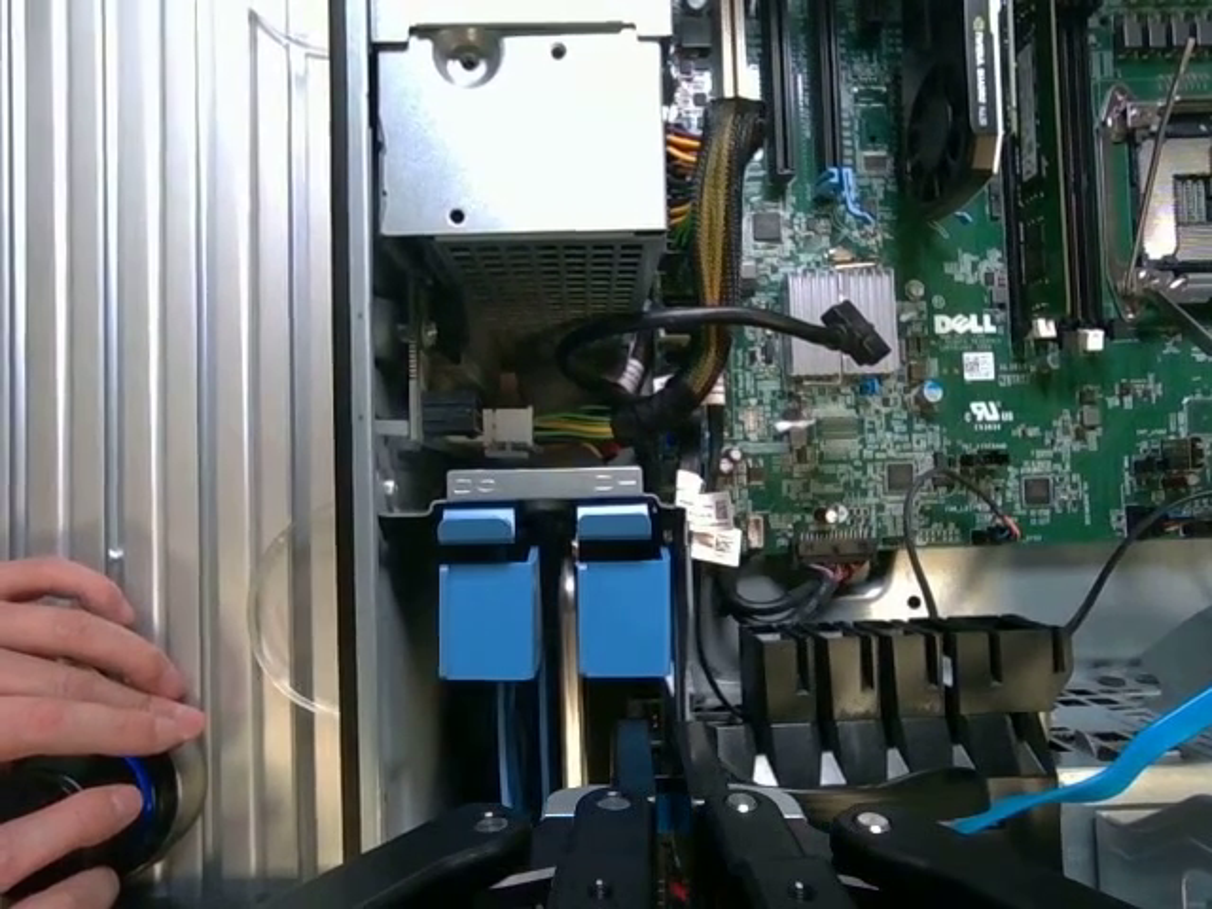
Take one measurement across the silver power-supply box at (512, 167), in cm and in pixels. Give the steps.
Physical size ~ 6.3 cm
Endpoints: (379, 167), (663, 167)
Size in the image = 663 - 379 = 284 px
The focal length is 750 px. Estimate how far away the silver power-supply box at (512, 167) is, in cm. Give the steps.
Distance from the camera = focal length * physical size / size in the image = 750 * 6.3 / 284 = 16.6 cm
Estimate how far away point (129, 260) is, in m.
0.336
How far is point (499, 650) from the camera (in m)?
0.170
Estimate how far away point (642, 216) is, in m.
0.165
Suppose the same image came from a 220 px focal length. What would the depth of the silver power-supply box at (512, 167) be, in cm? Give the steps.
Distance from the camera = focal length * physical size / size in the image = 220 * 6.3 / 284 = 4.9 cm
